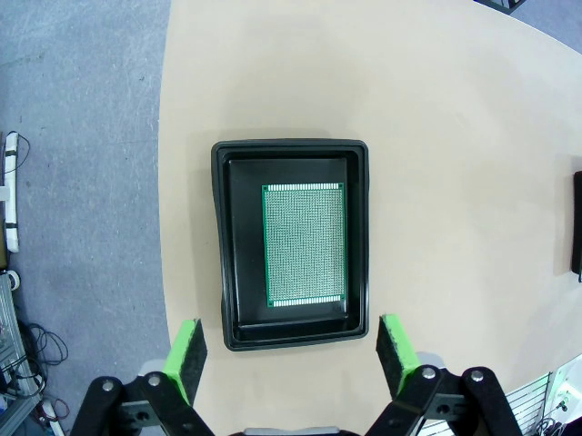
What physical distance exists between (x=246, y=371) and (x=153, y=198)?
961 millimetres

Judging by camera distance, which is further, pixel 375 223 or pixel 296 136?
pixel 375 223

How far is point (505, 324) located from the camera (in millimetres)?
380

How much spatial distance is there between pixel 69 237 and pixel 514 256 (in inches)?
53.96

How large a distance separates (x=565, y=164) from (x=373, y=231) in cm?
36.2

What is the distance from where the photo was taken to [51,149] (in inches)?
40.82

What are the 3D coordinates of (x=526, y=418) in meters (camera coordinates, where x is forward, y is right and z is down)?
(0.614, 0.648, 0.540)

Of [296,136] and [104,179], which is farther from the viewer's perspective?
[104,179]

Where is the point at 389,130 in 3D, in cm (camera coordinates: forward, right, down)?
(32.5, 10.2, -9.7)

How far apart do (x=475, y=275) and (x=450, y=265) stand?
4.5cm

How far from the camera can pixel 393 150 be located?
0.327m

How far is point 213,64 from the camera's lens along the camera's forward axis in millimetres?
289

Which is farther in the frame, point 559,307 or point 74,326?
point 74,326

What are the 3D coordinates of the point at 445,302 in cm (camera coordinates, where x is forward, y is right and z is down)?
(35.6, 18.3, 9.6)

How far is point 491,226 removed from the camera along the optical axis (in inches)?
14.12

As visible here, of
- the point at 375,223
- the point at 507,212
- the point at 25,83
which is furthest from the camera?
the point at 25,83

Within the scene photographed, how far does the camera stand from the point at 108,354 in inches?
45.13

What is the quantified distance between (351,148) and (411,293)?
17.7 centimetres

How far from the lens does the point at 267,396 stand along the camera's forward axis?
0.329 metres

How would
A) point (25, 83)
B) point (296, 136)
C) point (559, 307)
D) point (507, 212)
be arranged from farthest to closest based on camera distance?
point (25, 83) > point (559, 307) > point (507, 212) > point (296, 136)

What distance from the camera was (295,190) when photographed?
31.0 cm

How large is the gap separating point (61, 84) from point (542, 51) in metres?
1.516

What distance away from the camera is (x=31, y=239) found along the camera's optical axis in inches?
41.33
